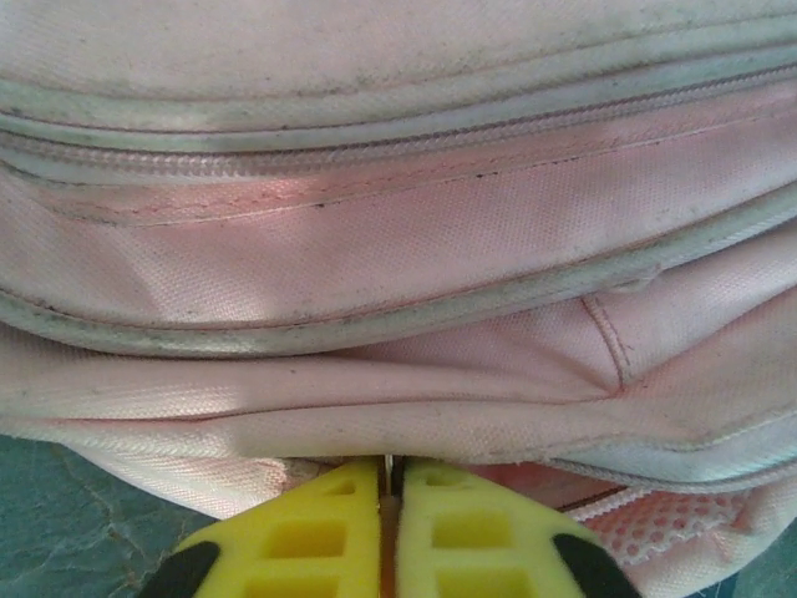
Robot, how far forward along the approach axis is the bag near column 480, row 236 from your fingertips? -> approximately 1.9 centimeters
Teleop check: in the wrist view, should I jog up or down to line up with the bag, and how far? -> up by 4.3 centimeters
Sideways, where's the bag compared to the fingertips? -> right by 1.5 centimeters
